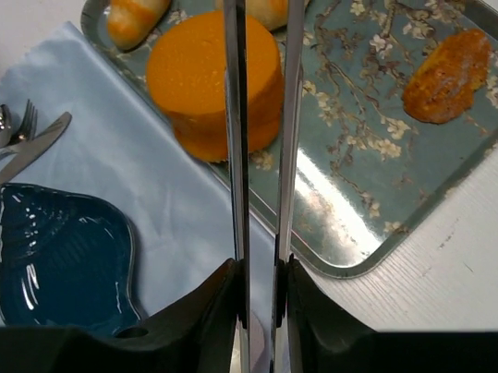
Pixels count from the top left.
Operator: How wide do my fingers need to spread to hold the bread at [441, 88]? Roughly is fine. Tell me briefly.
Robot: Approximately 57 mm.
